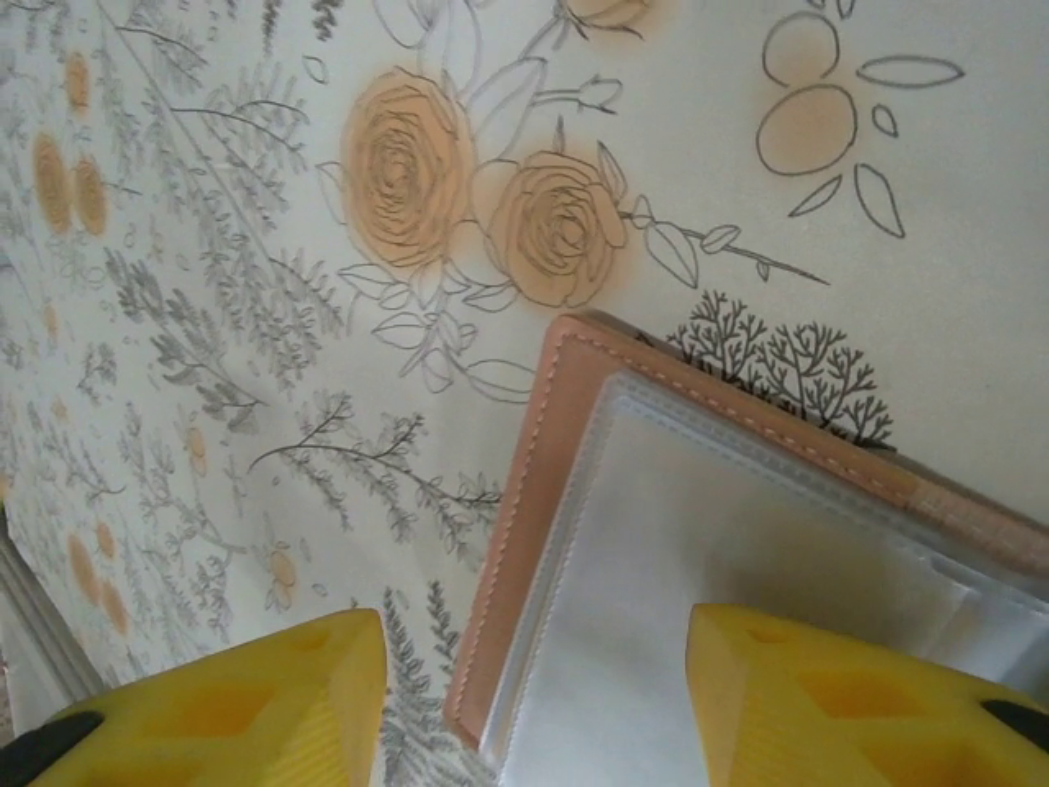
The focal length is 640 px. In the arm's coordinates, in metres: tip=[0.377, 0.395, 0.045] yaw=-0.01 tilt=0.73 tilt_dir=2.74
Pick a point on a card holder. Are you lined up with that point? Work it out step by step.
Card holder: pixel (738, 559)
Spot straight below the gripper: (620, 579)
Gap right in the picture: about 0.020 m
Gap up in the picture: about 0.009 m
Picture right, in the arm's axes = (cos(yaw), sin(yaw)) = (cos(-0.01), sin(-0.01)) = (1.000, -0.010)
Picture up, in the arm's axes = (-sin(yaw), cos(yaw)) = (0.010, 1.000)
Move = gap right * picture right + gap up * picture up = 0.020 * (1.000, -0.010) + 0.009 * (0.010, 1.000) = (0.020, 0.009) m
Goal = tip + move = (0.377, 0.395) + (0.020, 0.009) = (0.397, 0.404) m
Length of the move = sqrt(0.020^2 + 0.009^2) = 0.022 m
Lined up (within 0.02 m)? 0.022 >= 0.02, so no
